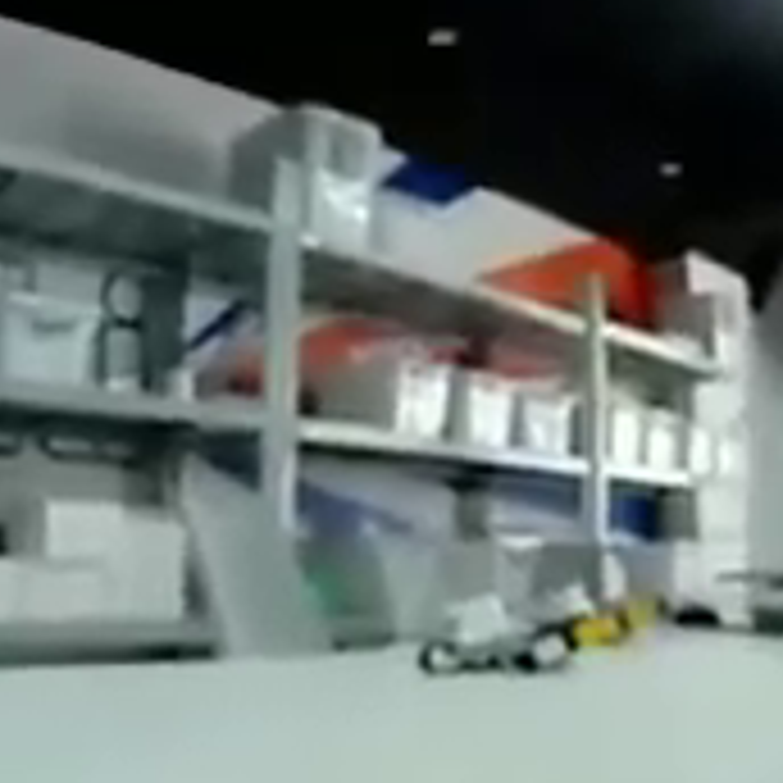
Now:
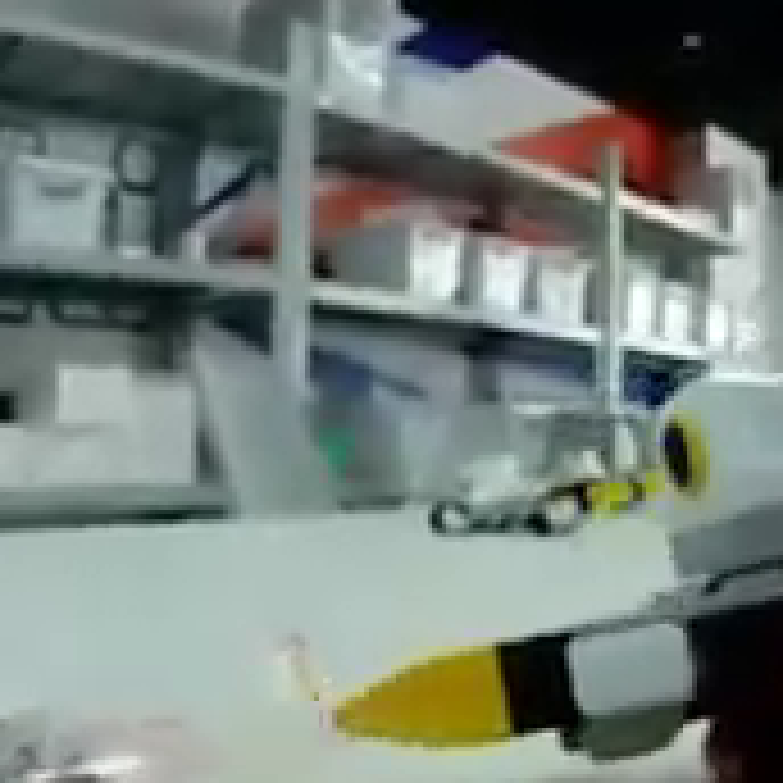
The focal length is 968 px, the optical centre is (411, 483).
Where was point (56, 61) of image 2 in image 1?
[47, 195]
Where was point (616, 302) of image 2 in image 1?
[602, 433]
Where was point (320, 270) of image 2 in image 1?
[307, 407]
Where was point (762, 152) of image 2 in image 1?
[742, 276]
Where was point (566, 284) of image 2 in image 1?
[552, 417]
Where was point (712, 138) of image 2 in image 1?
[693, 265]
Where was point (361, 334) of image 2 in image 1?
[349, 471]
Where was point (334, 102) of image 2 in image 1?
[319, 239]
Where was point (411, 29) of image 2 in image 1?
[395, 164]
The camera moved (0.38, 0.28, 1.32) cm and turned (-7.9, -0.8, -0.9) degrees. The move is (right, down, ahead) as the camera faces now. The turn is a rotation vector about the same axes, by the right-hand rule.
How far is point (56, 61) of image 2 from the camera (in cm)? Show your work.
In image 1: (47, 195)
Lens distortion: too large to triangulate
Depth ≈ 218.3 cm
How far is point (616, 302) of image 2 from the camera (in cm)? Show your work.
In image 1: (602, 433)
Lens distortion: small
Without the rotation = (602, 433) rotated by (7.9, 0.8, 0.9) degrees = (621, 300)
Parallax in x = 621 − 616 = 5 px, too small to triangulate
Depth ≈ 354.9 cm
